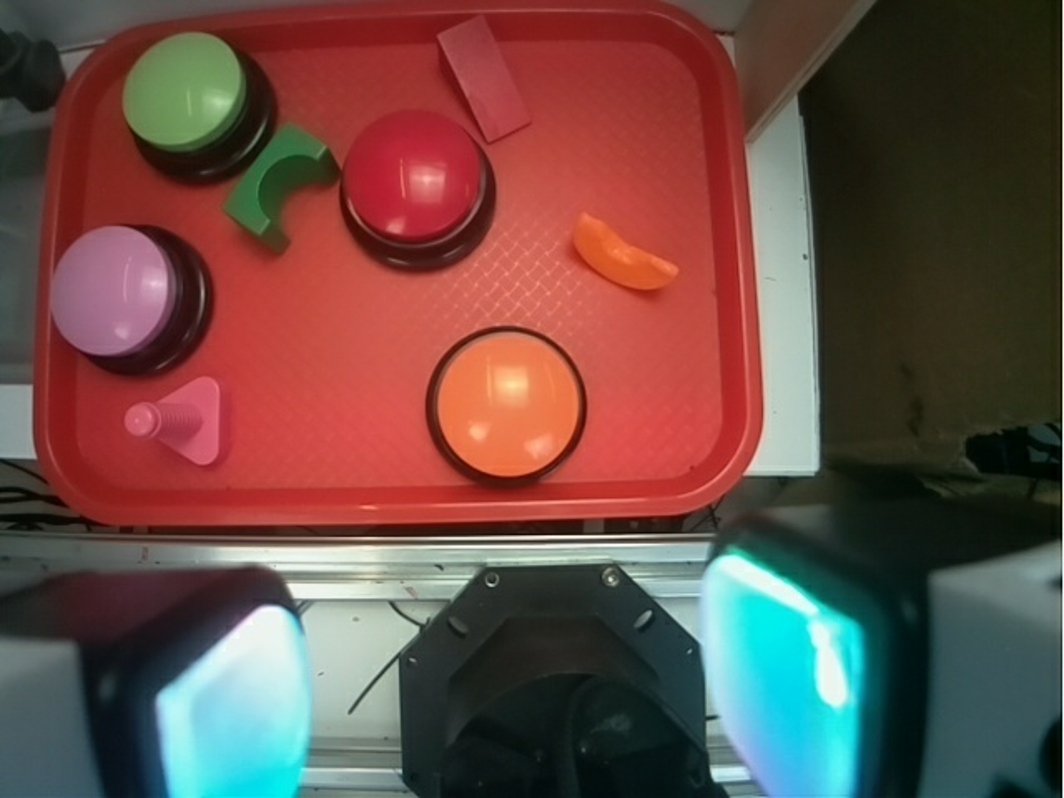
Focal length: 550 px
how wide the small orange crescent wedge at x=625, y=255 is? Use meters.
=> 0.02
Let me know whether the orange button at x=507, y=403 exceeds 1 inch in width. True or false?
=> True
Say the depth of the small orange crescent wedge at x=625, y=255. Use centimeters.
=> 30
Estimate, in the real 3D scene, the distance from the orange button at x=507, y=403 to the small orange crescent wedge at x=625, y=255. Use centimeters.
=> 11
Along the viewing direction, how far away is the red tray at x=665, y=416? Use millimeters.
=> 317
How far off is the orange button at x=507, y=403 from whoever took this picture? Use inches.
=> 11
